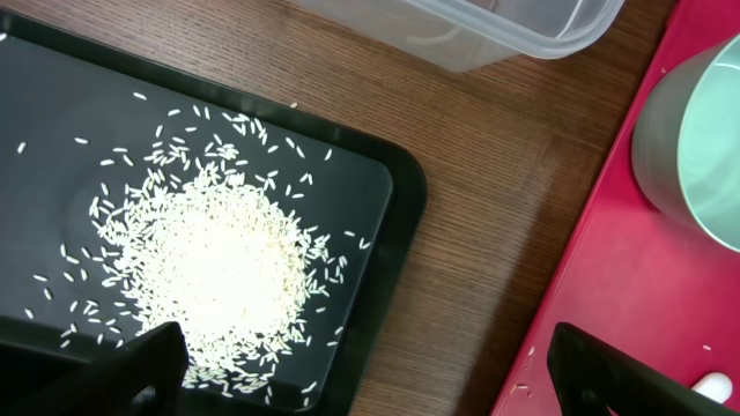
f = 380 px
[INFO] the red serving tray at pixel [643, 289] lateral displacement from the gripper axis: 7.1 in right
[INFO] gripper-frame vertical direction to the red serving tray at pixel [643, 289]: down
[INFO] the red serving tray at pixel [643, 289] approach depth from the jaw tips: 4.9 in
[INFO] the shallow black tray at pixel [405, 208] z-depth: 8.5 in
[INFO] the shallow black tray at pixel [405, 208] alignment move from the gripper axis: 0.8 in right, 0.9 in down
